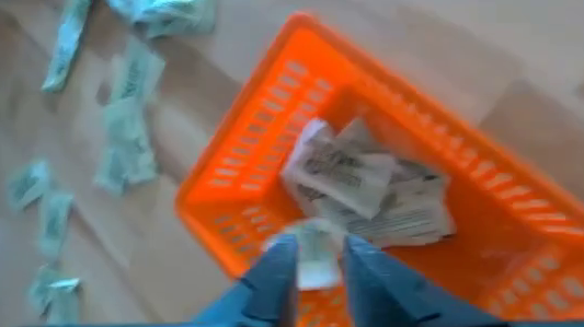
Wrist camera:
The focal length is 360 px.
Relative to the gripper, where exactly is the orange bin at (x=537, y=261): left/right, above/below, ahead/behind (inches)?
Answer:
right 3.7 / down 1.1 / forward 1.3
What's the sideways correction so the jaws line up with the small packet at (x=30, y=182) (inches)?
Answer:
left 10.3
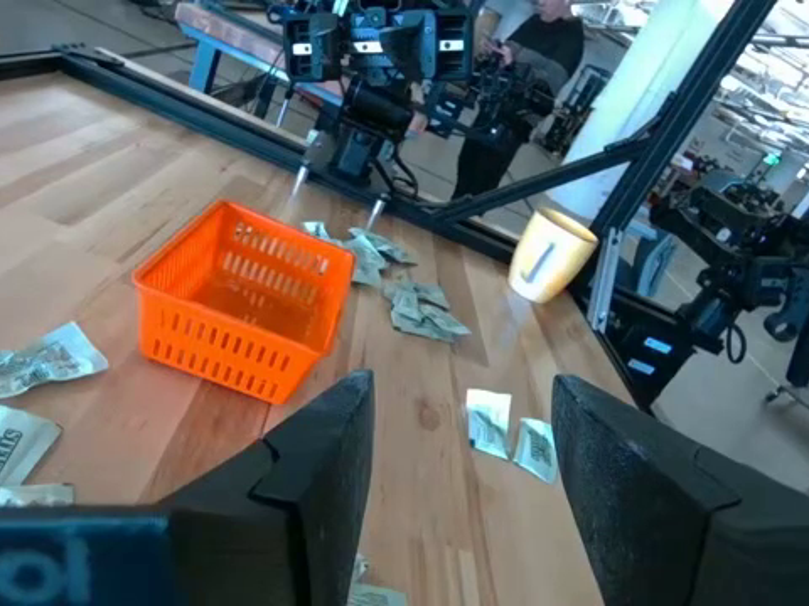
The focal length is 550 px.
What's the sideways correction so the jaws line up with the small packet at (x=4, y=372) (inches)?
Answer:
left 8.7
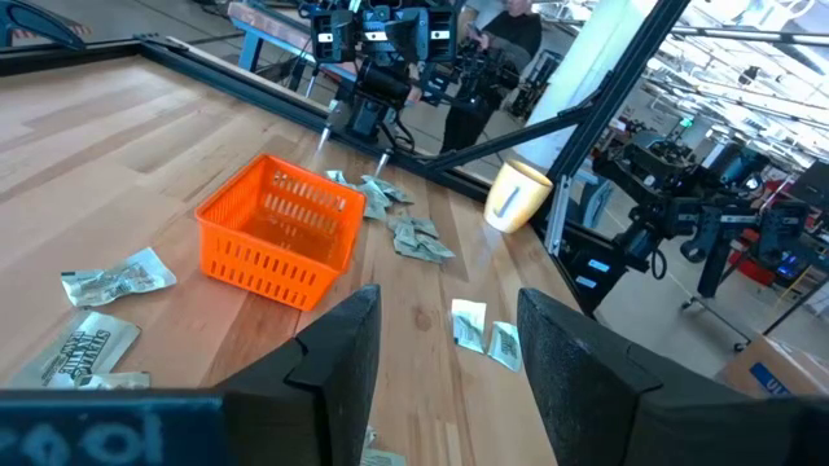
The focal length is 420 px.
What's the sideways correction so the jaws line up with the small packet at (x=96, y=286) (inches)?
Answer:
left 8.7
